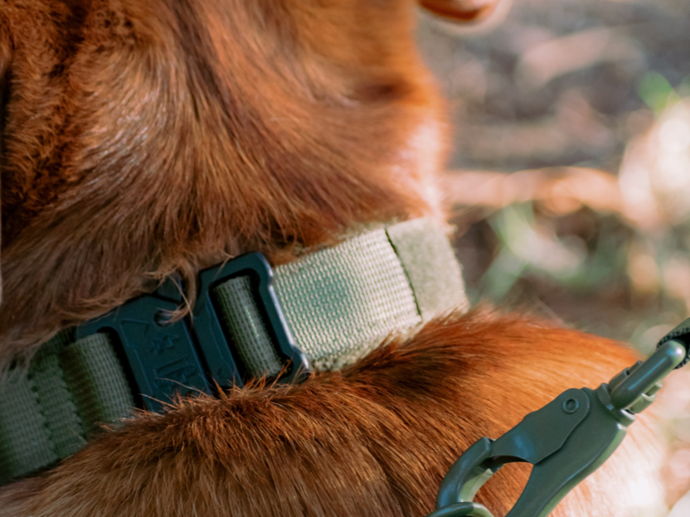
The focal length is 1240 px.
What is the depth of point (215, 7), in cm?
41.5
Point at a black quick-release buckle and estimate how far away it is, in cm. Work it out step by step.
Position in the image: (193, 337)
Opposite edges: (77, 339), (284, 316)
Apparent size = √((284 - 77)² + (339 - 316)²) = 208 px
True size ≈ 7.0 cm
Depth = focal length × true size / apparent size = 1240 × 7.0 / 208 = 41.7 cm
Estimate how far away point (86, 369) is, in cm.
41.3
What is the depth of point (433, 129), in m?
0.475
